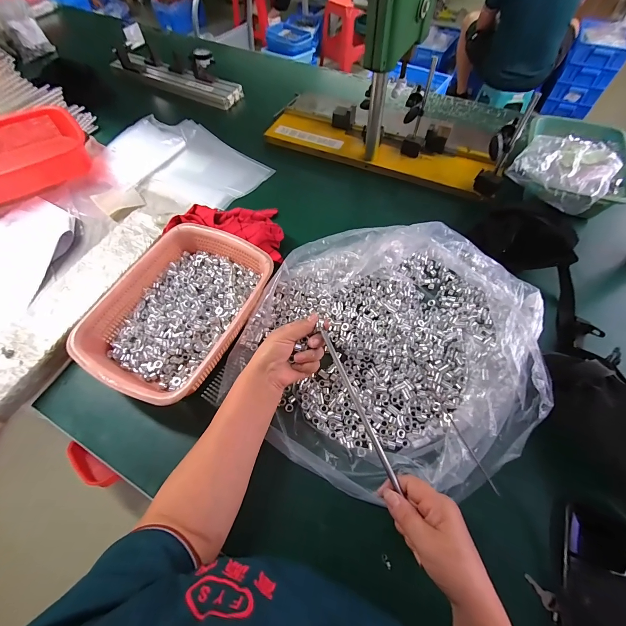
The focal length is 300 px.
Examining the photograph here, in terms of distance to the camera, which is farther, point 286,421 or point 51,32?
point 51,32

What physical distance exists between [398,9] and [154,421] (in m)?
0.76

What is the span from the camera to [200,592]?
0.22m

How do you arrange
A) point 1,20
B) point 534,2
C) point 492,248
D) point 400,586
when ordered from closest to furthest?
1. point 400,586
2. point 492,248
3. point 1,20
4. point 534,2

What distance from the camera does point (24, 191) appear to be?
0.69 metres

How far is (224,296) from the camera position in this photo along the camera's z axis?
535 millimetres

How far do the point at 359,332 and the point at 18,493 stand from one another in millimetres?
1471

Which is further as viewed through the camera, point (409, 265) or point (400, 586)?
point (409, 265)

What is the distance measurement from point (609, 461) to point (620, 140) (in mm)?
676

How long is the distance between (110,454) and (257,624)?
1.119ft

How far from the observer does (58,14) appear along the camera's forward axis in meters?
1.24

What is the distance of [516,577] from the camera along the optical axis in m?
0.36

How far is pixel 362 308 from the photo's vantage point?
0.54 m

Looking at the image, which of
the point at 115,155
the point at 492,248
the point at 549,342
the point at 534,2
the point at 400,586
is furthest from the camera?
the point at 534,2

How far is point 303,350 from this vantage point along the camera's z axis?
1.384ft

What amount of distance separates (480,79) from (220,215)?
2.07m

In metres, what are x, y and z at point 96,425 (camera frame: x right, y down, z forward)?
(-0.327, 0.170, 0.451)

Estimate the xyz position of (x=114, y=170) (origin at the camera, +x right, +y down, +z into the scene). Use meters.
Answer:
(-0.485, -0.350, 0.731)

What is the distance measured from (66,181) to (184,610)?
0.90m

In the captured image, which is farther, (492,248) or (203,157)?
(203,157)

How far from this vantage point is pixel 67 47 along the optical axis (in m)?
1.27

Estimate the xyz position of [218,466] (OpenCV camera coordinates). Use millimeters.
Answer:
(-116, 189, 367)

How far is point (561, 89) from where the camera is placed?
1812mm
